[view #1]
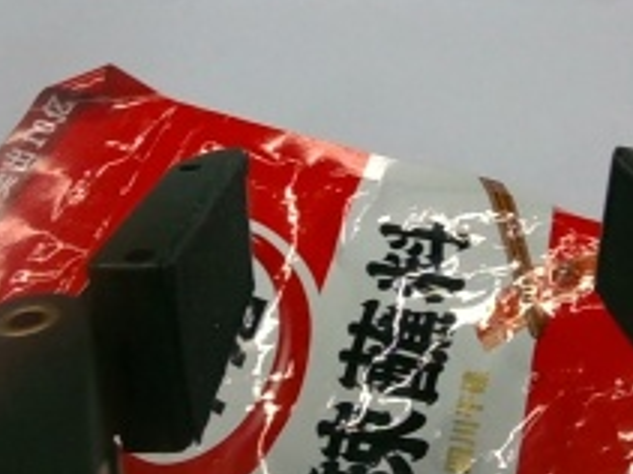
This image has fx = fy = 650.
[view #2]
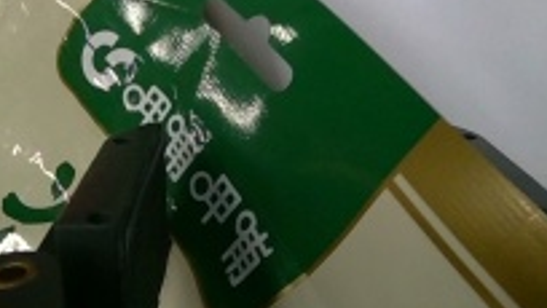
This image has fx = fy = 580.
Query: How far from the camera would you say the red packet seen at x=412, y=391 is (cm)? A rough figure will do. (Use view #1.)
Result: 16 cm
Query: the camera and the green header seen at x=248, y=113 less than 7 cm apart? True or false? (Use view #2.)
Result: False
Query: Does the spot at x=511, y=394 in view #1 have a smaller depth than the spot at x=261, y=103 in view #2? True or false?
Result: False
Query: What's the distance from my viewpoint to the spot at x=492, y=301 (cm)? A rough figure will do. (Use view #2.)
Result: 7 cm
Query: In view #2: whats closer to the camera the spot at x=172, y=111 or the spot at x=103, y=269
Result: The spot at x=103, y=269
